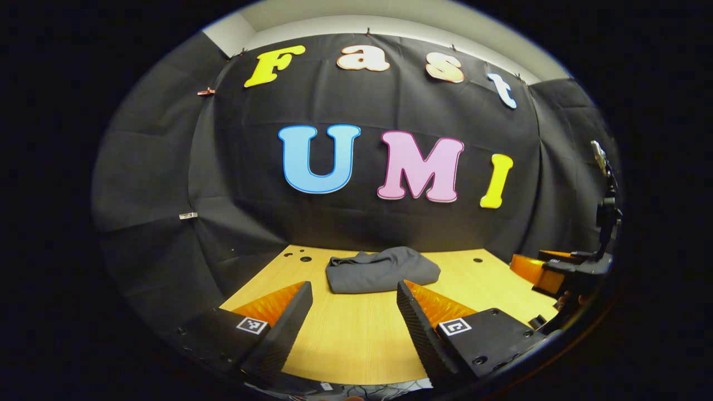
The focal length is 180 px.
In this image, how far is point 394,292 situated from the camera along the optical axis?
0.535 meters

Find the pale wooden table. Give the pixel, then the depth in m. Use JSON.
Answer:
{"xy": [356, 334], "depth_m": 0.342}

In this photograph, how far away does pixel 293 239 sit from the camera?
33.18 inches

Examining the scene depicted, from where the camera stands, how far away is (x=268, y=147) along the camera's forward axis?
0.683 meters

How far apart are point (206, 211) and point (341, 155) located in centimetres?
70.2

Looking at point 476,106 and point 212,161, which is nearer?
point 476,106

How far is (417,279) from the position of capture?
1.898ft

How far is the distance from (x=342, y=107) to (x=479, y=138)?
0.599m

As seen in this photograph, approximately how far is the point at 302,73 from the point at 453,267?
1.198 m

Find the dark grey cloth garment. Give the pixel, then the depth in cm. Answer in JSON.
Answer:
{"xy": [382, 269], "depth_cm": 64.5}

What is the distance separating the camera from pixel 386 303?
475mm

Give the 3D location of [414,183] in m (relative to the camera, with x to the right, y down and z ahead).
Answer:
(0.235, -0.097, 0.688)

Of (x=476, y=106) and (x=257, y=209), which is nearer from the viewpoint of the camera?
(x=476, y=106)

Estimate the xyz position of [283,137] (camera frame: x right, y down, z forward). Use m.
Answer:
(-0.313, -0.325, 0.668)

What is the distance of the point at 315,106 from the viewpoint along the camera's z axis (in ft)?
2.046

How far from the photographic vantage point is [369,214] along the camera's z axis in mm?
762

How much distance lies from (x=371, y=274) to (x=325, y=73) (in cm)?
96.8

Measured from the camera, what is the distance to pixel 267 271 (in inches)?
24.42
